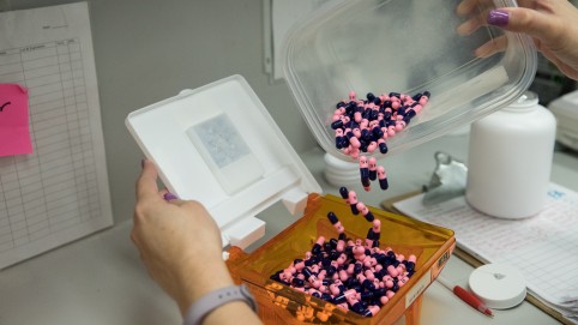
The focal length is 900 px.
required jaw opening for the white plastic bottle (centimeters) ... 9
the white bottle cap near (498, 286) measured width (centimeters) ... 6
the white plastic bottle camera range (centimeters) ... 97
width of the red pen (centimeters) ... 1
